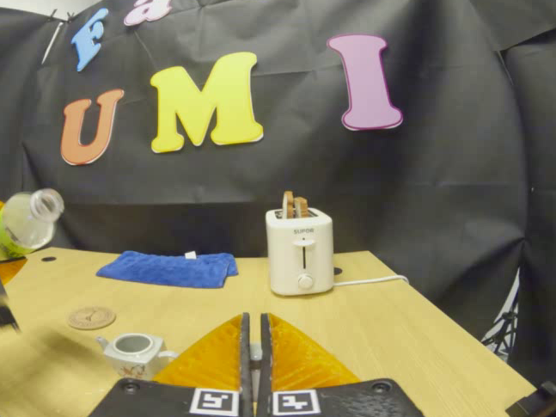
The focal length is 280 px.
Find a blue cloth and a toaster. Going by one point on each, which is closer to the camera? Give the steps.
Blue cloth: pixel (205, 271), depth ~ 67.3 cm
Toaster: pixel (301, 236), depth ~ 49.1 cm
Comparison: 49.1 < 67.3
Closer to the camera: toaster
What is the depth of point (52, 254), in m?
0.85
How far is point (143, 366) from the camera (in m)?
0.22
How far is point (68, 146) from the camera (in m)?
0.94
